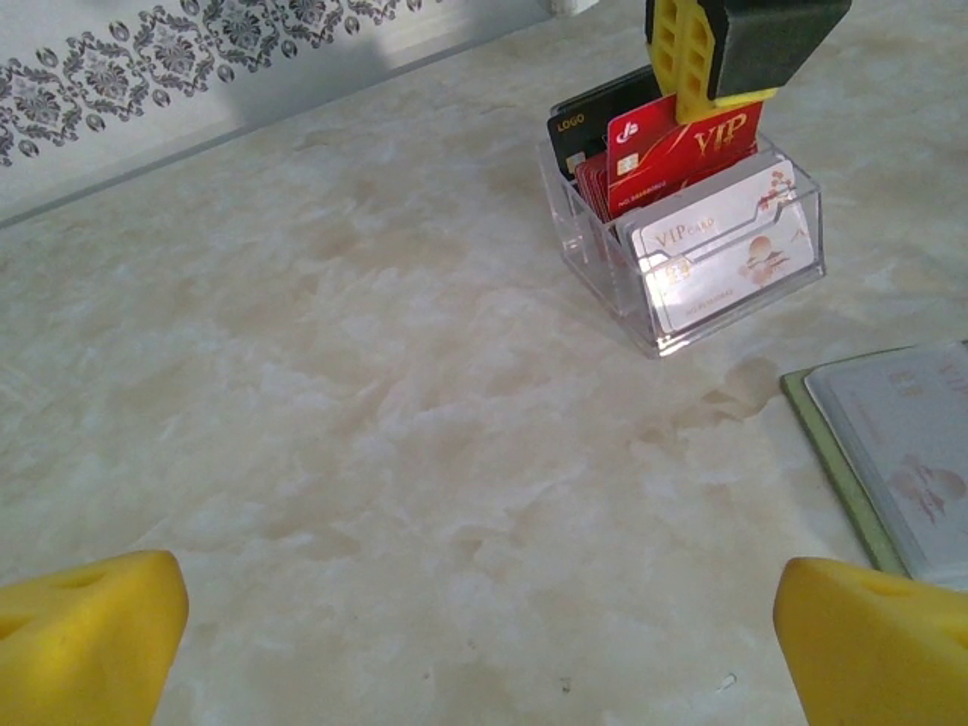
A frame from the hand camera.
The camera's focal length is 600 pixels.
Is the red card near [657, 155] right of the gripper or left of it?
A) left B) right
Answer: B) right
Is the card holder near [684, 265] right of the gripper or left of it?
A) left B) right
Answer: B) right
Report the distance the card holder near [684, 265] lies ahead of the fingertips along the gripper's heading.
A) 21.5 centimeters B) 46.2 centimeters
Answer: A) 21.5 centimeters
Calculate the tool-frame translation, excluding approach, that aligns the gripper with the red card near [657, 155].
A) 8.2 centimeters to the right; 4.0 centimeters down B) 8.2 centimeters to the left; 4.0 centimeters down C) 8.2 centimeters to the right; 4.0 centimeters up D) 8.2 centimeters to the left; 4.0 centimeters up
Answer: C) 8.2 centimeters to the right; 4.0 centimeters up
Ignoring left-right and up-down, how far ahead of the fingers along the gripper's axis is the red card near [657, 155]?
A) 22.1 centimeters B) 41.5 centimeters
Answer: A) 22.1 centimeters
